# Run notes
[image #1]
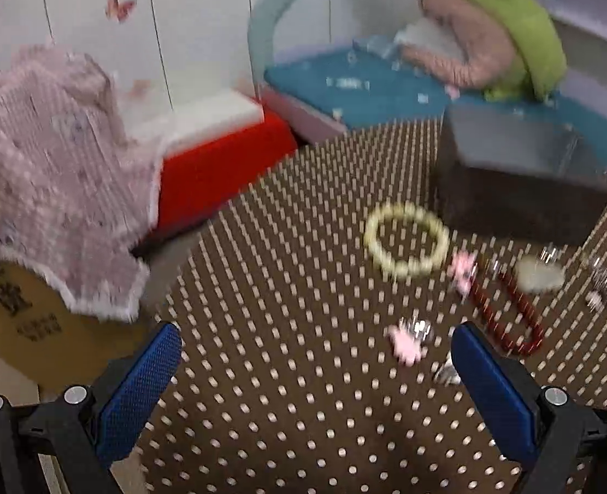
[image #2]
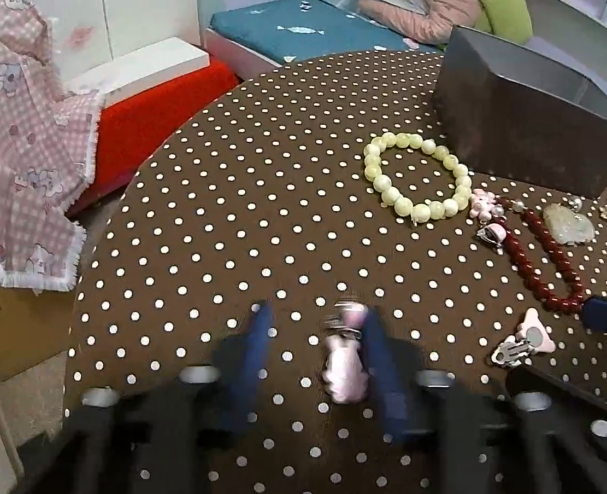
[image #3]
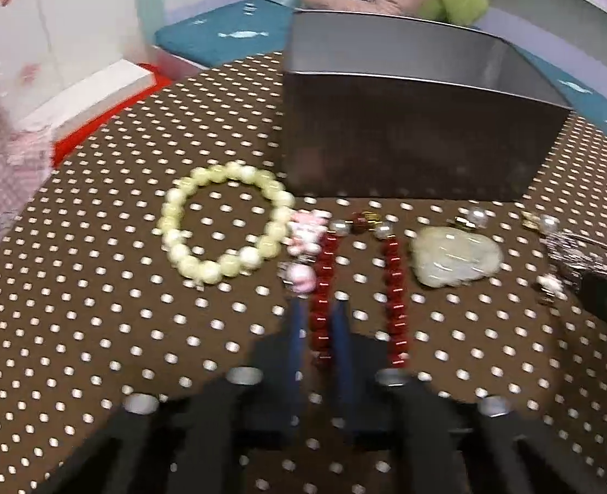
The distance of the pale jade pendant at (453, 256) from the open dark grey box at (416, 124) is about 59 millimeters.
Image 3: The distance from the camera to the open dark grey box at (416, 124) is 129 millimeters.
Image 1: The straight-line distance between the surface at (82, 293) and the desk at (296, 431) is 620 millimeters.
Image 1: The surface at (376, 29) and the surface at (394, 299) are 1718 millimeters apart.
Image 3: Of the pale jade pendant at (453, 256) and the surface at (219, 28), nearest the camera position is the pale jade pendant at (453, 256).
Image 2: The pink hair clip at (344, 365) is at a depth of 120 millimeters.
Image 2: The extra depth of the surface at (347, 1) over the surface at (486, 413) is 1096 millimeters.
